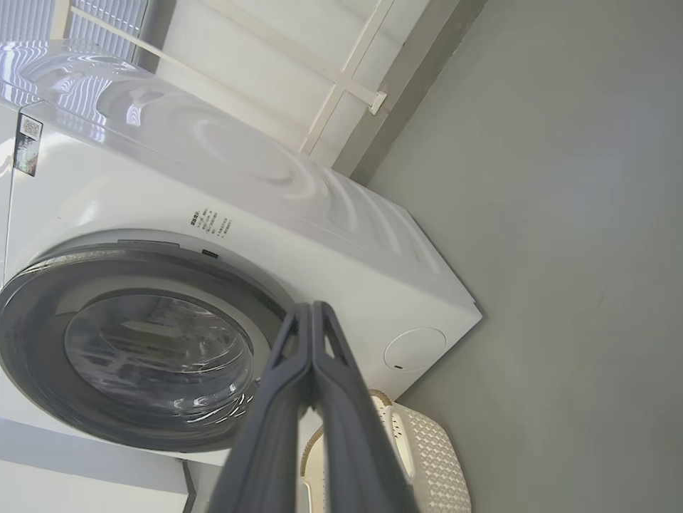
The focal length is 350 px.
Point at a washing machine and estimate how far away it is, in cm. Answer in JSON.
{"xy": [127, 230], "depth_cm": 39.7}
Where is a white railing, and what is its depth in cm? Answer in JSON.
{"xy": [339, 75], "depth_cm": 87.3}
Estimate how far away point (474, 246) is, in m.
0.61
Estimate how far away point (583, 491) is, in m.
0.35
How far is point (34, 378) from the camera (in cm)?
48.8
